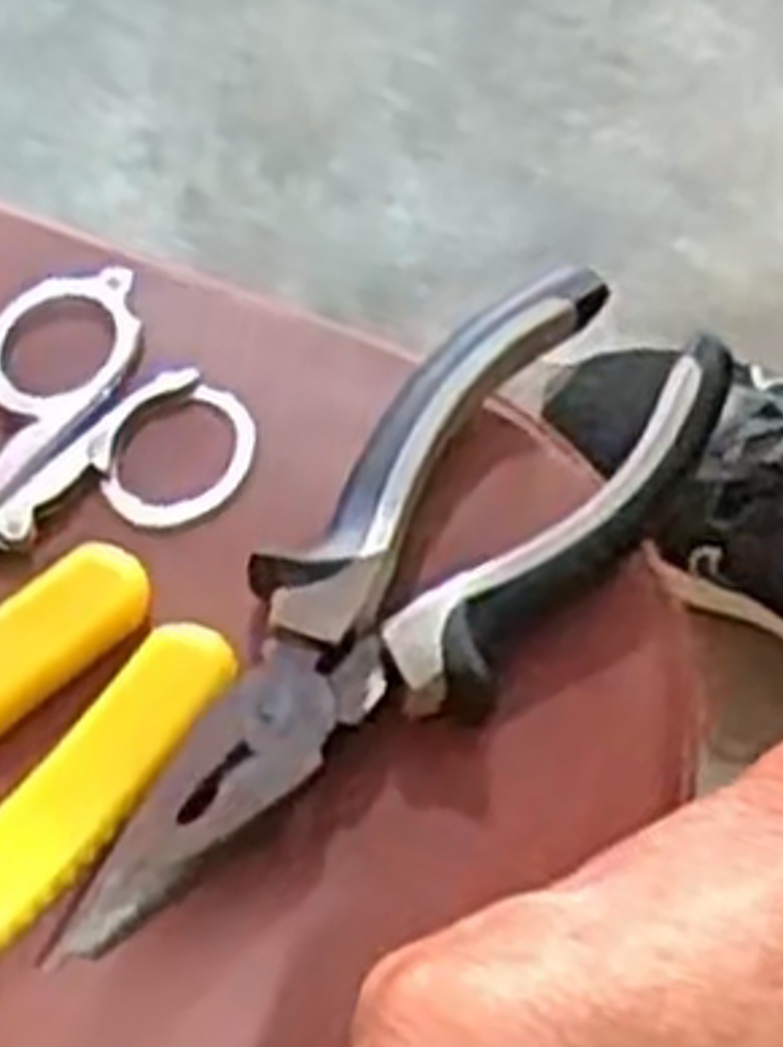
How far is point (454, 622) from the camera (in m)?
0.33
